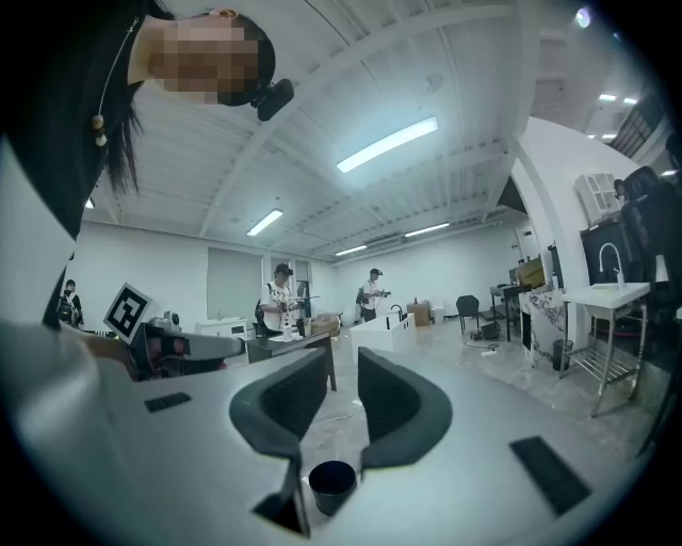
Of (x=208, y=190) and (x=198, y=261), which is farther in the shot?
(x=198, y=261)

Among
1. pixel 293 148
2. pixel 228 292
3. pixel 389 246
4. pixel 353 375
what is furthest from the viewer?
pixel 389 246

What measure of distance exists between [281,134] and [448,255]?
191.22 inches

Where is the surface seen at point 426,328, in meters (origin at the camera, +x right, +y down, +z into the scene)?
(2.209, 1.481, 3.630)

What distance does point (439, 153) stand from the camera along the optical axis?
5.824 ft

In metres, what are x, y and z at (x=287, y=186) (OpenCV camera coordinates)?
(-0.816, -1.321, 2.280)

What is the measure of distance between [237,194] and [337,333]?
400.5 cm

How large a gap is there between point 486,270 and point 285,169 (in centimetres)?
528.8

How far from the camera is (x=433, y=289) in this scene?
14.345ft

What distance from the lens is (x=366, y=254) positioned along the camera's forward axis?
5337mm

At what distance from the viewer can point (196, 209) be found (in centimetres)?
223.6

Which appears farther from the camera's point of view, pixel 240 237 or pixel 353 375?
pixel 240 237

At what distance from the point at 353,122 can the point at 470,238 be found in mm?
4445

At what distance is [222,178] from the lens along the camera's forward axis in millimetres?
1804

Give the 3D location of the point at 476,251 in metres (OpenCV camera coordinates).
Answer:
(3.902, -0.547, 3.719)

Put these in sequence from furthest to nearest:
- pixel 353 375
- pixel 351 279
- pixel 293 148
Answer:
pixel 351 279, pixel 353 375, pixel 293 148

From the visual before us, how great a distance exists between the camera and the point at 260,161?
5.654 feet

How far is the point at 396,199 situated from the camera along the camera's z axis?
2983 mm

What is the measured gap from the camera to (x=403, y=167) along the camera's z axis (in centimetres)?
211.5

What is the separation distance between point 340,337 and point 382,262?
2.791 metres

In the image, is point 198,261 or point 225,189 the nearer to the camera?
point 225,189

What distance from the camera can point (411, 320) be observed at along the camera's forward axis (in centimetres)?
295.0

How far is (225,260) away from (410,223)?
4.655m
